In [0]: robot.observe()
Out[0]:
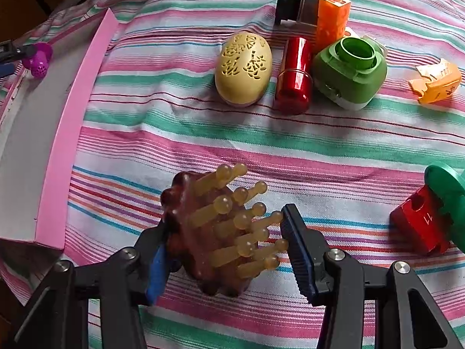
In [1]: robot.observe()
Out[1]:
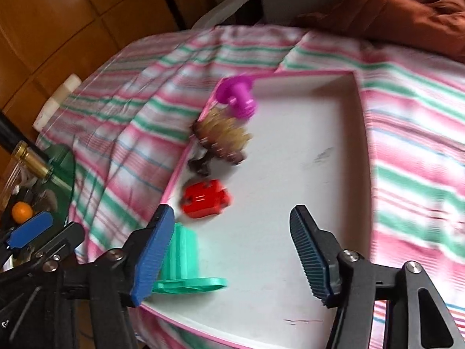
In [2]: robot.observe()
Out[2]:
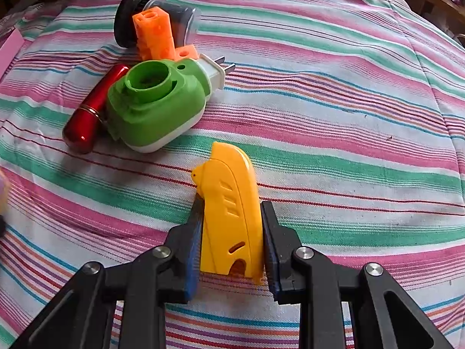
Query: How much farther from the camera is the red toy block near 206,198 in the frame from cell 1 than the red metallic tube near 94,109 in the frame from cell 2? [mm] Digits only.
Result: 92
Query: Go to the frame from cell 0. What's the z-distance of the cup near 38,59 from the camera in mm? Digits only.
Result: 254
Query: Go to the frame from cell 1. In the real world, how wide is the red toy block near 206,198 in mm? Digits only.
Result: 37
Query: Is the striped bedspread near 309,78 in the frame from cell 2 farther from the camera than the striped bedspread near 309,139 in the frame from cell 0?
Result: Yes
